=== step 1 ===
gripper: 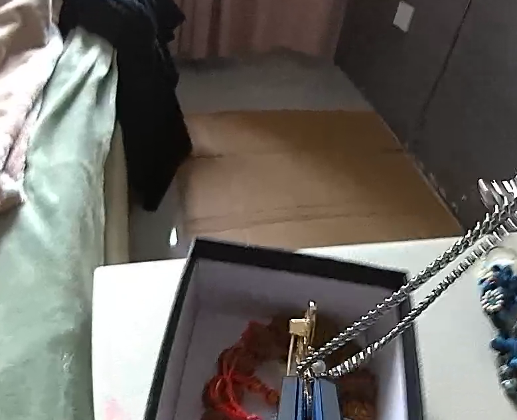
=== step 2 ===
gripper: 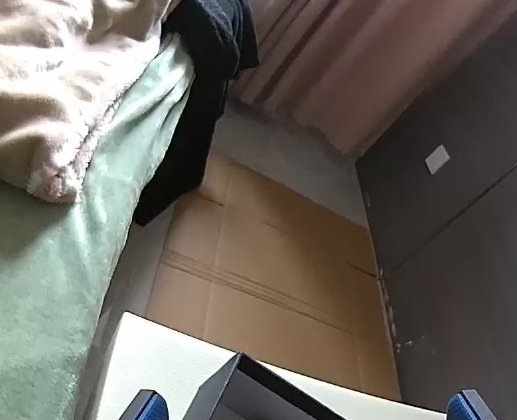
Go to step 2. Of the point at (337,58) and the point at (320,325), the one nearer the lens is the point at (320,325).
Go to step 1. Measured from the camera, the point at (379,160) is 1.14 meters away.
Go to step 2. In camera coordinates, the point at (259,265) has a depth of 1.03 meters.
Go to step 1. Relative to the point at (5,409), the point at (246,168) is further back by 0.89 meters.
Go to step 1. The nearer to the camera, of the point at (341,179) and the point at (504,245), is the point at (504,245).
